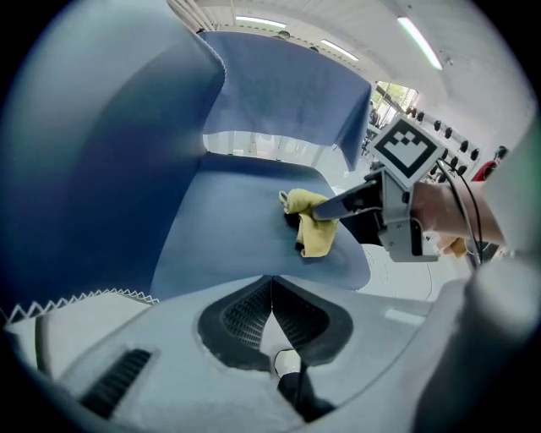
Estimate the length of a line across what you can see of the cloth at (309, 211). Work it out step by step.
True size ≈ 12.3 cm
Edge pixels: (300, 189), (326, 254)
Size in the image = √((326 - 300)² + (254 - 189)²) = 70 px
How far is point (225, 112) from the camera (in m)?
0.347
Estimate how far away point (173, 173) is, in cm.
18.2
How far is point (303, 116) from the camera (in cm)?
38.7
